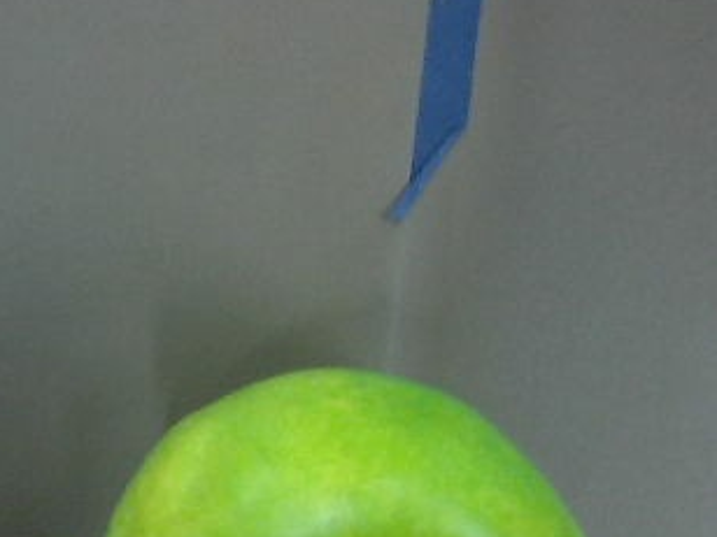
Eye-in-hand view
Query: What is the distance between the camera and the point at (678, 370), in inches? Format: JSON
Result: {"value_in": 8.7}
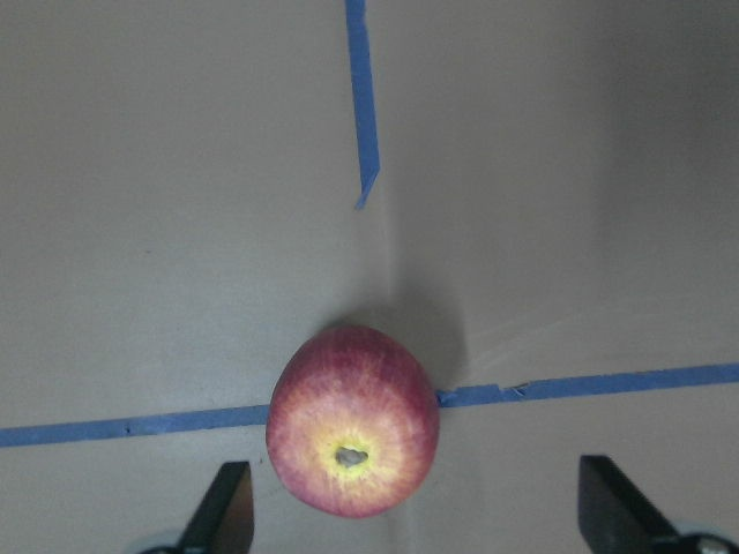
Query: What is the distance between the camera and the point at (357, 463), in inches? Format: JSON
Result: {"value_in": 7.9}
